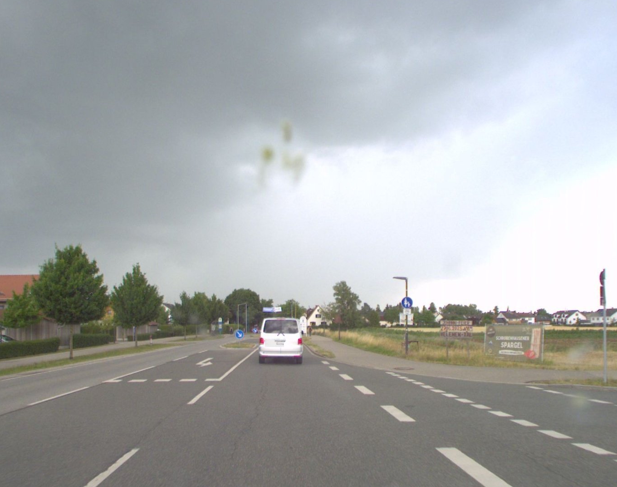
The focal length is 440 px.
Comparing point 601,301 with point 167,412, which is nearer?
point 167,412

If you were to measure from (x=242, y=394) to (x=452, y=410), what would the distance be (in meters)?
4.49

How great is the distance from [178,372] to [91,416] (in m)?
7.30

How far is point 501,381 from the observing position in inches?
522

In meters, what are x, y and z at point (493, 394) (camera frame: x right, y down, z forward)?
(4.23, 3.44, 10.03)

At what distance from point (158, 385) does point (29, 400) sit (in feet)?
10.3

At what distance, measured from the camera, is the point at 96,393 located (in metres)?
9.63

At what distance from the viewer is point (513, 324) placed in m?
22.0

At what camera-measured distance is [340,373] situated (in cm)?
1412

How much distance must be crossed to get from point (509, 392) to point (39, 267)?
2617 cm

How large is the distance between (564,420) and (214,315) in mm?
69746

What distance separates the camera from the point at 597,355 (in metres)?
27.3

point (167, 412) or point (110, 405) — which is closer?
point (167, 412)

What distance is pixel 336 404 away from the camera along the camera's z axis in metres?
8.32

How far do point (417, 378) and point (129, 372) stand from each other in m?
9.47

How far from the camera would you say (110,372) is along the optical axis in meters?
14.8

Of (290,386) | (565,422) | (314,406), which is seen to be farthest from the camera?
(290,386)

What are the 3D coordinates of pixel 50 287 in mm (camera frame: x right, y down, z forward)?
(-15265, 2519, 24789)

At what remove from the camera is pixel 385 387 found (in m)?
10.8

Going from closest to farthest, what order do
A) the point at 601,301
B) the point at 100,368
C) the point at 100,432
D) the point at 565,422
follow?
the point at 100,432 < the point at 565,422 < the point at 601,301 < the point at 100,368

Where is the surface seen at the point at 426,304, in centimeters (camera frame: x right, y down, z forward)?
(594, 313, 2283)

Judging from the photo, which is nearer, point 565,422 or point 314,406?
point 565,422

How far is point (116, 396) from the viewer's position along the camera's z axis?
909cm
